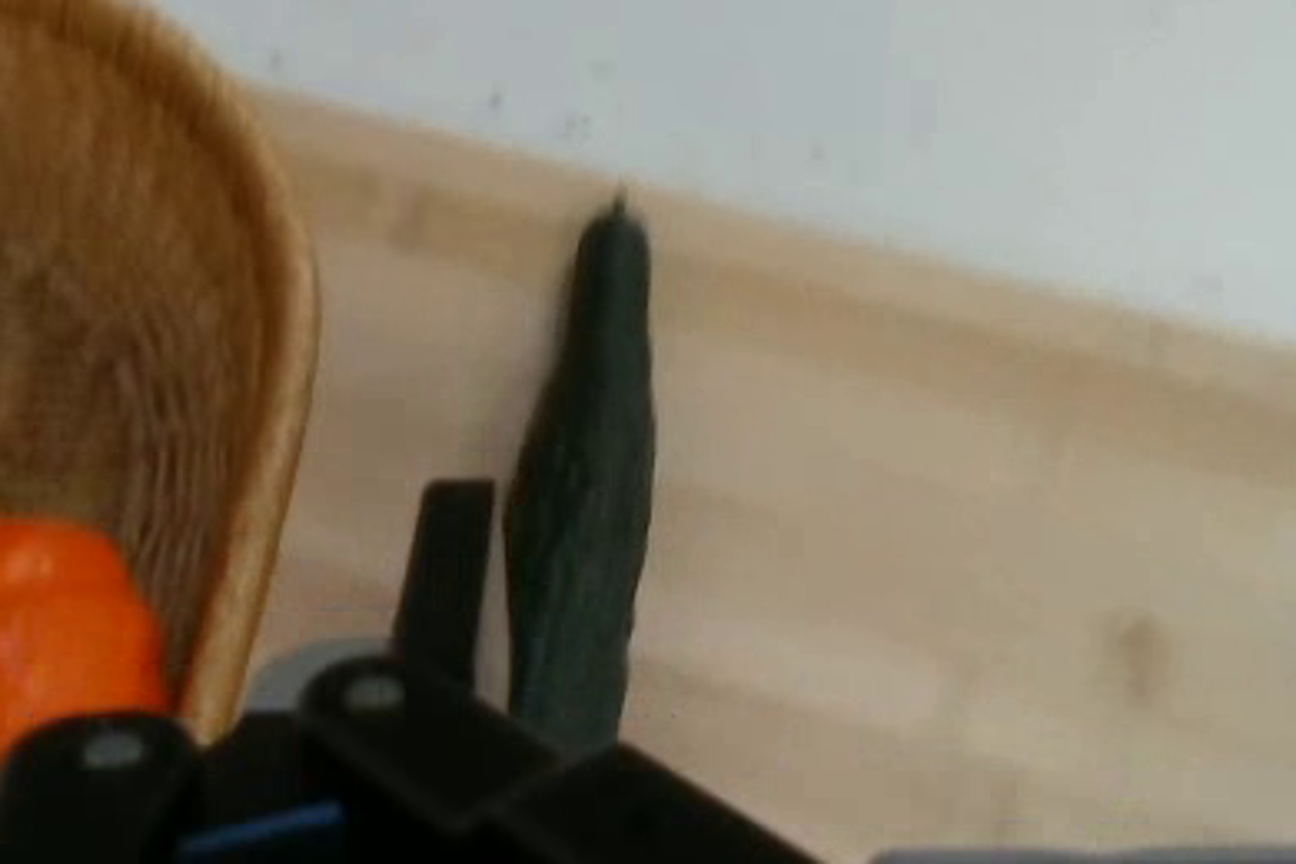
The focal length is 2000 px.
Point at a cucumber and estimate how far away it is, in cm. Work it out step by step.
Position in the image: (583, 483)
Opposite edges: (521, 467), (653, 484)
Size in the image = √((653 - 521)² + (484 - 467)²) = 133 px
True size ≈ 3.1 cm
Depth = focal length × true size / size in the image = 2000 × 3.1 / 133 = 46.6 cm
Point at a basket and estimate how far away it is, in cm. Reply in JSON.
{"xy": [38, 284], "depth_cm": 51.9}
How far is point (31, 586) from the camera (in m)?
0.396
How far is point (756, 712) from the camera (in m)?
0.466
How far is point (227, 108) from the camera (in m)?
0.470
